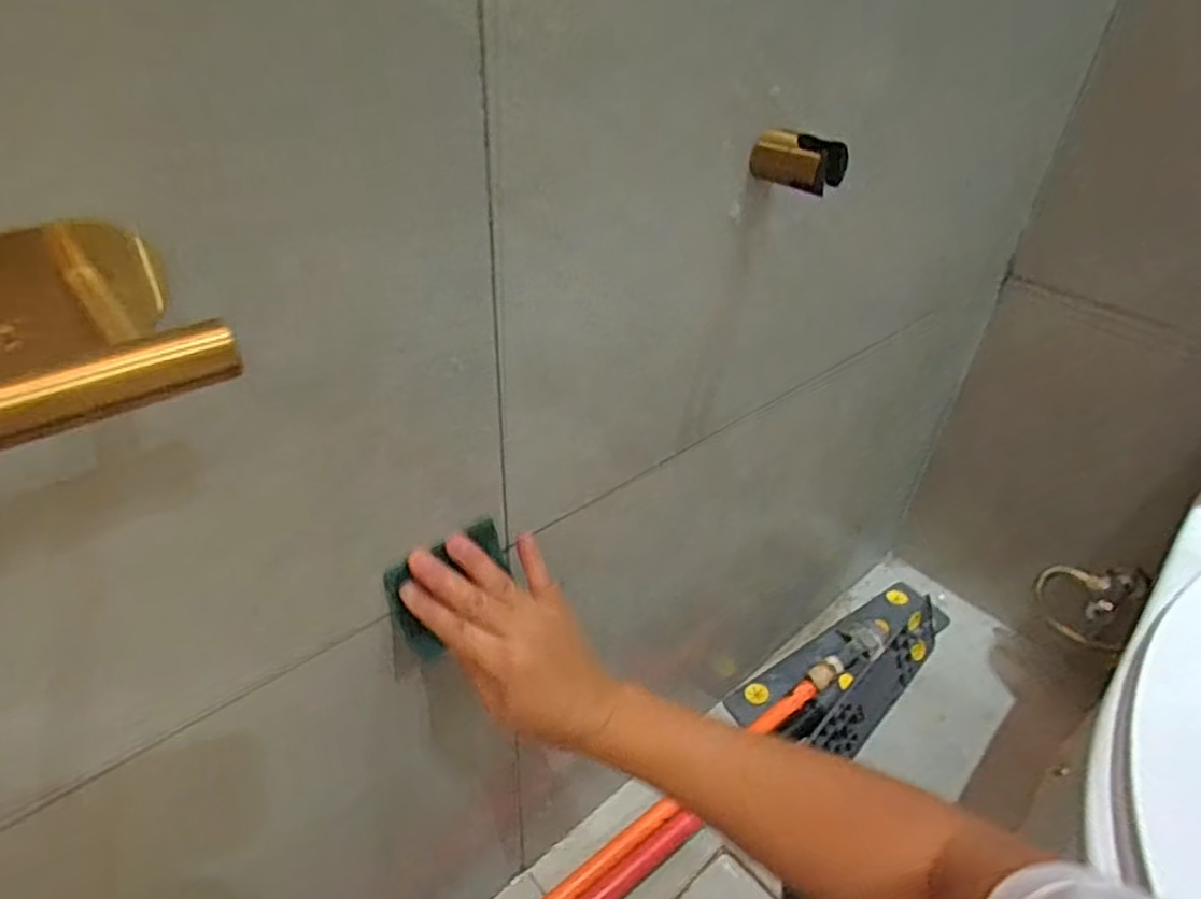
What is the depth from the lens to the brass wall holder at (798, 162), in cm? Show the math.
Opposite edges: (751, 150), (846, 172)
Physical size across the view ~ 6.0 cm
Size in the image = sqrt((846 - 751)**2 + (172 - 150)**2) = 98 px
Focal length ~ 710 px
Distance = focal length * physical size / size in the image = 710 * 6.0 / 98 = 43.5 cm
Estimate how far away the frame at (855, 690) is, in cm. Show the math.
Opposite edges: (739, 725), (929, 597)
Physical size across the view ~ 31.7 cm
Size in the image = sqrt((929 - 739)**2 + (725 - 597)**2) = 229 px
Distance = focal length * physical size / size in the image = 710 * 31.7 / 229 = 98.3 cm
